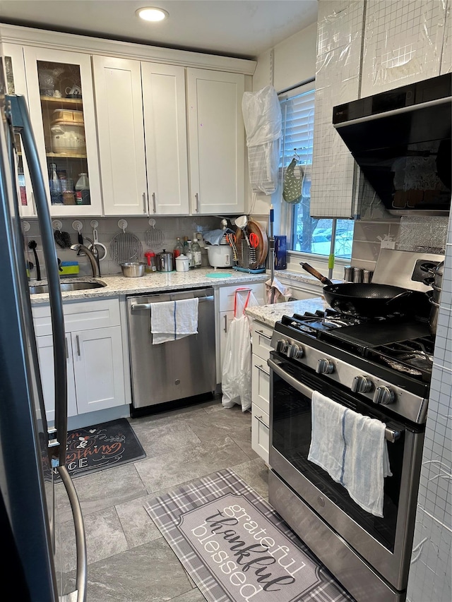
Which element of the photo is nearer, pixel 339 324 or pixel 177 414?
pixel 339 324

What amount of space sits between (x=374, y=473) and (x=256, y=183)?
2.36 metres

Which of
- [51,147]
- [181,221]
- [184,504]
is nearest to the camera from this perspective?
[184,504]

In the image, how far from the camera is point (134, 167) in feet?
9.35

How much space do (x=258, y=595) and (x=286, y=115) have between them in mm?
2888

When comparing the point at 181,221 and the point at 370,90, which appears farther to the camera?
the point at 181,221

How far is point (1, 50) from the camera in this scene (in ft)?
1.84

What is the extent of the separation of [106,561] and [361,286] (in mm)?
1655

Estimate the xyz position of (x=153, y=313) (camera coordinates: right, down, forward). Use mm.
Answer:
(-477, 84, 2666)

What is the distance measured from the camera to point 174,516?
6.35 feet

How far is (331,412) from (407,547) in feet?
1.45

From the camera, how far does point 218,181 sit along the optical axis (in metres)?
3.17

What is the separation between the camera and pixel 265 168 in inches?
117

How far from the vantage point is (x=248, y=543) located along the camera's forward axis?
1776 mm

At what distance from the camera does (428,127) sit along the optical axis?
1476 millimetres

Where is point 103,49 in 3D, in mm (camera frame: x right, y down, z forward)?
(-796, -1633, 2629)

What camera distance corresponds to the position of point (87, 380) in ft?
8.55

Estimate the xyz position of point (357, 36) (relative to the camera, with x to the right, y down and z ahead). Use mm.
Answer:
(570, -1152, 1761)

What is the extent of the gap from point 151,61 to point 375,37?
65.9 inches

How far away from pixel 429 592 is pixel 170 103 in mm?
2993

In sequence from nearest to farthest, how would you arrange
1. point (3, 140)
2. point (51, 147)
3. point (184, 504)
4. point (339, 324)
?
point (3, 140)
point (339, 324)
point (184, 504)
point (51, 147)

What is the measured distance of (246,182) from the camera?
330 centimetres

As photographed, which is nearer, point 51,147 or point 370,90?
point 370,90
